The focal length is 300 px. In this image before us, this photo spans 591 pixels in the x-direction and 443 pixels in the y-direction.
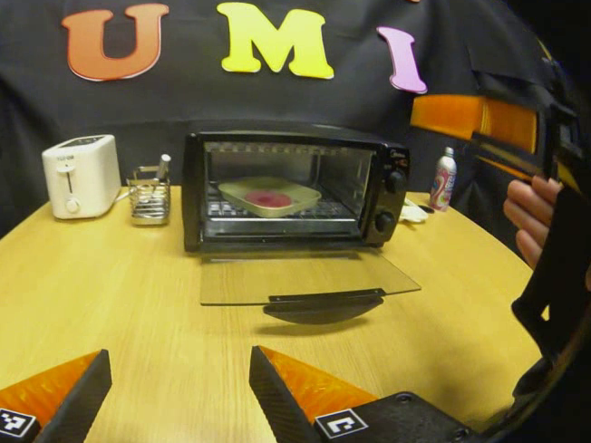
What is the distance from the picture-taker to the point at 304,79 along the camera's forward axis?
0.761 metres

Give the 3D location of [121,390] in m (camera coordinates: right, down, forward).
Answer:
(-0.132, 0.167, 0.174)

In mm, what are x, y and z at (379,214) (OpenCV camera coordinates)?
(133, -13, 441)

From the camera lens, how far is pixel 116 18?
49.9 centimetres

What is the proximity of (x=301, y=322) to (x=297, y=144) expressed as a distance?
24.0 cm

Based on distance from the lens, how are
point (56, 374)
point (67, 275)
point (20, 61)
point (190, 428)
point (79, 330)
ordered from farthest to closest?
point (20, 61)
point (67, 275)
point (79, 330)
point (190, 428)
point (56, 374)

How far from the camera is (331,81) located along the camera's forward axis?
0.784 meters

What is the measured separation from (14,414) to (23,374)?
0.667 feet

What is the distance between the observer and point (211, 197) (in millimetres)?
473

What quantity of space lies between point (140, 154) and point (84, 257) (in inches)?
17.56

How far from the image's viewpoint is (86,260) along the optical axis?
0.326 m

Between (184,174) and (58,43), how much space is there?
26.80 inches

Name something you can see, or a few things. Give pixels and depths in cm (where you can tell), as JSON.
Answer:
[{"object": "handle", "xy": [324, 297], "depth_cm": 28.5}, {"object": "black electric oven", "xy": [288, 191], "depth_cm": 50.7}, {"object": "white toaster", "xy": [80, 175], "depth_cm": 38.8}, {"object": "wooden table", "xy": [62, 309], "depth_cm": 23.3}, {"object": "wire utensil holder", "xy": [150, 192]}]

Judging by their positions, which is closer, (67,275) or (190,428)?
(190,428)

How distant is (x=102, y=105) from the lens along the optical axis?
579 mm

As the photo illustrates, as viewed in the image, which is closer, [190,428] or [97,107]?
[190,428]

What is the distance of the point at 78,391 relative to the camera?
69mm

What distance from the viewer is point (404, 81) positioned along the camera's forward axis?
2.738 ft
